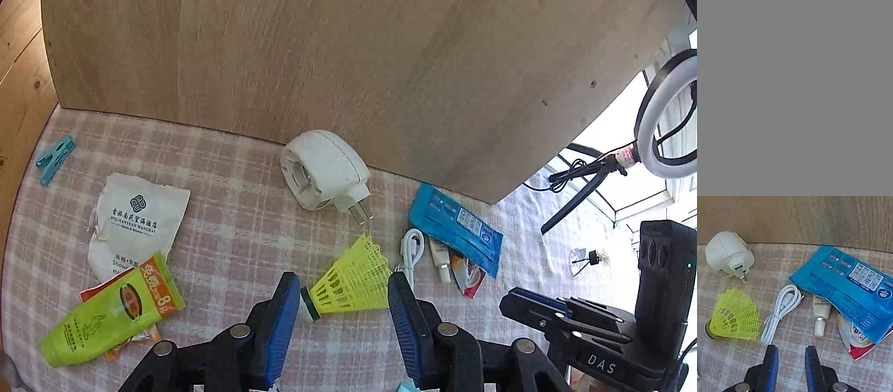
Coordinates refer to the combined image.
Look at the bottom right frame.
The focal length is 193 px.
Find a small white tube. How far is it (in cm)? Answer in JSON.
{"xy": [820, 316], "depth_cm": 20.4}
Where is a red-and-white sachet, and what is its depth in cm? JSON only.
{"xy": [861, 341], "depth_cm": 18.9}
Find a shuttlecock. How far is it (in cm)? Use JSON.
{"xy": [736, 319], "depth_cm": 22.1}
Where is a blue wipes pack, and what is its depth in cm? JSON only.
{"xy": [850, 285], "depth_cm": 19.8}
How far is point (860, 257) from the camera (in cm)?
21.6
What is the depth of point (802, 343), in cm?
21.3
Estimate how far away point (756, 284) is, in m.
0.257
